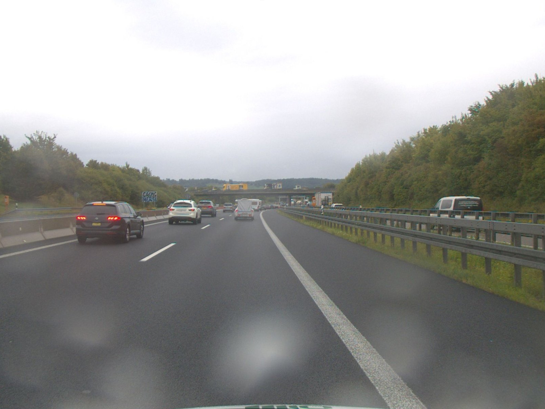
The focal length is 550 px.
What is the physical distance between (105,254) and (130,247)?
2.47m

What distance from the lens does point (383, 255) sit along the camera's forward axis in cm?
1673

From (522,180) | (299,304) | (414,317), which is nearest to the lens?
(414,317)

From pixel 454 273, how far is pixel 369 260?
3.25m

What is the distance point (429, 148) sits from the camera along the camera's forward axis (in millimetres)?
80017

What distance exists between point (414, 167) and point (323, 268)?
226 ft

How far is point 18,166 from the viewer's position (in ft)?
227

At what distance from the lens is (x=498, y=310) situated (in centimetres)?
820

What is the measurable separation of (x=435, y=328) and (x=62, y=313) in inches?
195

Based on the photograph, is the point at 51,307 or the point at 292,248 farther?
the point at 292,248

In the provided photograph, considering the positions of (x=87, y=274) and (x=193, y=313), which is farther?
(x=87, y=274)

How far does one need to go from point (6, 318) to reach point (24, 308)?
65 cm

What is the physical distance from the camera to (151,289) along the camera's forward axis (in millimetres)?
9805

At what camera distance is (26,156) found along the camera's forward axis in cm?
6945

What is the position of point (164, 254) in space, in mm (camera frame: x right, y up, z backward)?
(-3134, -1393, -15906)

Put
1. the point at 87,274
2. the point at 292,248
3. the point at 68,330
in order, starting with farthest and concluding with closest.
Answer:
the point at 292,248, the point at 87,274, the point at 68,330

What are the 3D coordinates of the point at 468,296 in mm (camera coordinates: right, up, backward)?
(3304, -1486, -9387)

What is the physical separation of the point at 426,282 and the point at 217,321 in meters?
5.36

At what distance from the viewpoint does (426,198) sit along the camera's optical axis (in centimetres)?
6983

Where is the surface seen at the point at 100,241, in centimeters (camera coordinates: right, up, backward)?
(-584, -119, -1856)

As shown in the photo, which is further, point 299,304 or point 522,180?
point 522,180

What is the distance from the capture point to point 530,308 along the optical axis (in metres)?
8.47

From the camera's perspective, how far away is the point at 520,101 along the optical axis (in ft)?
163
